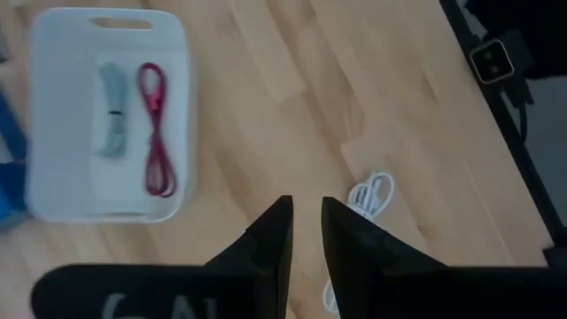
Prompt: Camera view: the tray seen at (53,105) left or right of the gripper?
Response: left

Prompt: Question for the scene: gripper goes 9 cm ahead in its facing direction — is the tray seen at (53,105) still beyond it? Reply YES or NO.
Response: YES

